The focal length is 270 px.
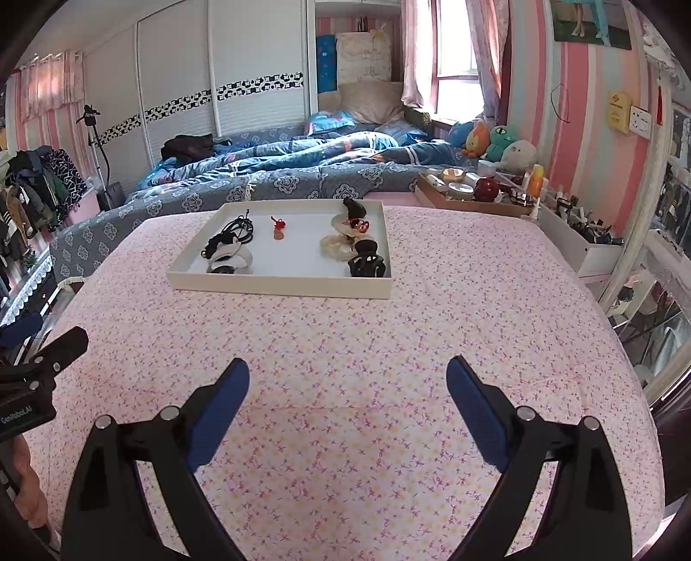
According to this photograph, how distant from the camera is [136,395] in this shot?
0.214m

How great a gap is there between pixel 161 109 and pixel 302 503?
11.052 ft

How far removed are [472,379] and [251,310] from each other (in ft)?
0.942

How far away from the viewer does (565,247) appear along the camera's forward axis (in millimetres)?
525

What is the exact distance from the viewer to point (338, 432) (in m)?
0.210

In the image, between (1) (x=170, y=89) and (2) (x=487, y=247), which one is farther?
(1) (x=170, y=89)

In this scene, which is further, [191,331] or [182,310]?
[182,310]

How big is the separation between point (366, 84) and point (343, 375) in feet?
9.003

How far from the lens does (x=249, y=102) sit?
6.817ft

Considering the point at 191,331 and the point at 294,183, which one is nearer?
the point at 191,331

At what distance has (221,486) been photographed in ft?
0.525

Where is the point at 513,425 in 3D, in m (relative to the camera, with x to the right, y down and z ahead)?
(0.054, 0.046, 0.064)

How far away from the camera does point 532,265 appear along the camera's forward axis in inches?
15.59

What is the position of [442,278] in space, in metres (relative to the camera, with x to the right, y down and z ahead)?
(0.140, -0.008, 0.371)

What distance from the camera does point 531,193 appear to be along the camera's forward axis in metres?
0.659

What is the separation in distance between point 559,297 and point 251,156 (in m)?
1.664

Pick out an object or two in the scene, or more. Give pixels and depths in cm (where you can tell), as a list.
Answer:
- shallow white tray (281, 287): 33.3 cm
- small red charm (279, 227): 47.2 cm
- pale strap (229, 261): 40.1 cm
- white shelf (583, 242)

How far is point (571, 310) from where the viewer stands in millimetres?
307
